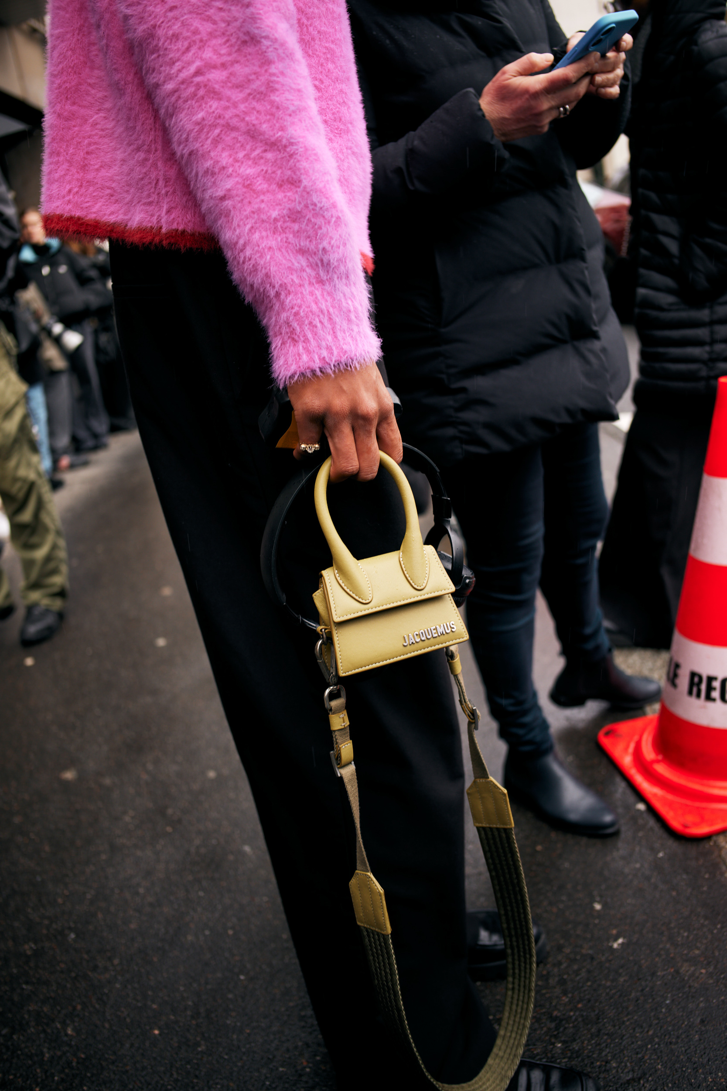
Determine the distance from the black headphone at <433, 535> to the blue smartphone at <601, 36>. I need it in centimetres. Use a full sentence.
The straight-line distance between the black headphone at <433, 535> and the blue smartphone at <601, 36> is 58.9 cm.
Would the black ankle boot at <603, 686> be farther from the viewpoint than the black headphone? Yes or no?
yes
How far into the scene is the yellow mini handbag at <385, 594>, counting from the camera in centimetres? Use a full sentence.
The camera sees the yellow mini handbag at <385, 594> at a depth of 75.6 cm.
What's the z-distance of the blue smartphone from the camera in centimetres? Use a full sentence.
From the look of it, the blue smartphone is 98.4 cm from the camera.
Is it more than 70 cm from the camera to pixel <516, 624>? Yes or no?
yes
